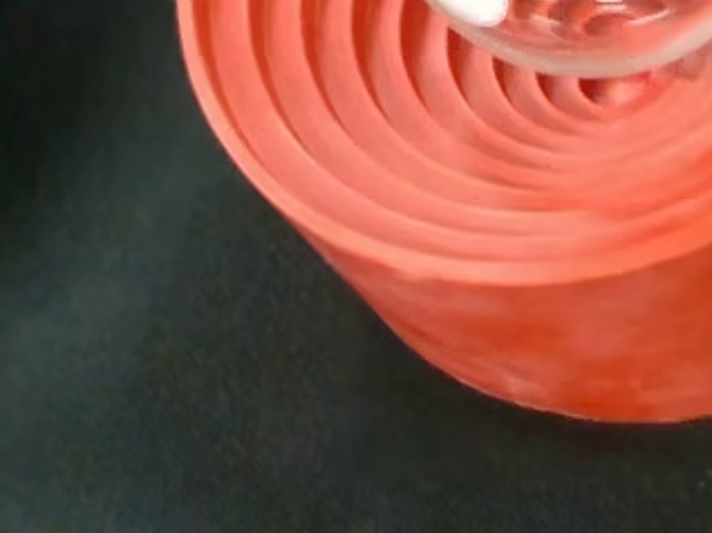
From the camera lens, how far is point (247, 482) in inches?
7.45

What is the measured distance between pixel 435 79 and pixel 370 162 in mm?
18

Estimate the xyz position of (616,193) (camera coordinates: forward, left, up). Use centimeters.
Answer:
(14.4, -2.8, 0.8)

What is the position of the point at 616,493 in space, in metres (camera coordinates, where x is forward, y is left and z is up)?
(0.171, -0.032, -0.028)

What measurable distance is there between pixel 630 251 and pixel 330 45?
0.055 m

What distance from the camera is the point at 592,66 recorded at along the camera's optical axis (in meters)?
0.147

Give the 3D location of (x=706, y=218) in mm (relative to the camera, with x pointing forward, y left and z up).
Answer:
(130, -34, 5)

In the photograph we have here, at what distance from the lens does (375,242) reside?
14.3 cm

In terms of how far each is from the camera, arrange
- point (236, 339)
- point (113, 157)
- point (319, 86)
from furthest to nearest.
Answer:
point (113, 157), point (236, 339), point (319, 86)

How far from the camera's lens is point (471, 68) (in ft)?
0.548

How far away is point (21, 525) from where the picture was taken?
0.198m

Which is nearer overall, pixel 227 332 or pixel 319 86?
pixel 319 86

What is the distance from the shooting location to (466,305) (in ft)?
0.475

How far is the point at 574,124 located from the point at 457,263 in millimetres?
29

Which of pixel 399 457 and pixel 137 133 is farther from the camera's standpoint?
pixel 137 133

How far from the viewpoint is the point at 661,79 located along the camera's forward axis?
6.08 inches

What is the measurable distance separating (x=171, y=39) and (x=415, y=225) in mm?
92

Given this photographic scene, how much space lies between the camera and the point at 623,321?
0.143 m

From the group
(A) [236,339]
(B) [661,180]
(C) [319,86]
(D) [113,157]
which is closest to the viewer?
(B) [661,180]

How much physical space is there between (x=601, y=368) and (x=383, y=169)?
0.111 feet

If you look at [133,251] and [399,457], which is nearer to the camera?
[399,457]

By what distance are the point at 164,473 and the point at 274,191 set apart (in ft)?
0.197

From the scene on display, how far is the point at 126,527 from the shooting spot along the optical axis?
19.3 centimetres
